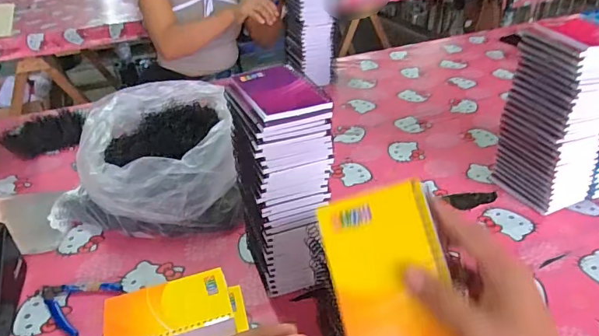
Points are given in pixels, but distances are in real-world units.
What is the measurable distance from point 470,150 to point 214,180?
1.786 feet

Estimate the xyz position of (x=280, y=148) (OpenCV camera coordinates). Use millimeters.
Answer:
(-21, -22, 495)

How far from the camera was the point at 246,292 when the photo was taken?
0.638 metres

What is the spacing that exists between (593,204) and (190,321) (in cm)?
69.5

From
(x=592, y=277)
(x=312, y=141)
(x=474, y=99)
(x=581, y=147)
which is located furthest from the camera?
(x=474, y=99)

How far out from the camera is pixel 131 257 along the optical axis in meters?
0.710

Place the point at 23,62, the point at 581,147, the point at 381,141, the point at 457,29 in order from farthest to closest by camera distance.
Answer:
the point at 457,29 → the point at 23,62 → the point at 381,141 → the point at 581,147

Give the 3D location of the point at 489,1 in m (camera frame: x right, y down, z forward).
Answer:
(0.983, -0.858, 2.275)

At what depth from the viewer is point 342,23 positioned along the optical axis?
2817 mm

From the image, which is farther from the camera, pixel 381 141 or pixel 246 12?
pixel 246 12

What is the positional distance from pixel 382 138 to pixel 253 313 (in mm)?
537

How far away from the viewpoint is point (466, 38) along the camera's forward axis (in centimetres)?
162.0

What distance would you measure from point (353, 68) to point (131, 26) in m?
1.251

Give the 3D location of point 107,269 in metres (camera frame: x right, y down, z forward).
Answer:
(-0.296, 0.157, 0.689)

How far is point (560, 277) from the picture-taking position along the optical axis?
62.6 cm

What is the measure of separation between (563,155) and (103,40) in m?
2.017

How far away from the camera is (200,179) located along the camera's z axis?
72.4 cm

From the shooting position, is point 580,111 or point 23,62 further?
point 23,62

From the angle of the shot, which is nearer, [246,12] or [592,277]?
[592,277]

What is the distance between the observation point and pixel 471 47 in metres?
1.528

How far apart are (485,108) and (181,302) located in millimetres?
901

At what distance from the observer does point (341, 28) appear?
284.8 centimetres

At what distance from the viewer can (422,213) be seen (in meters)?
0.315
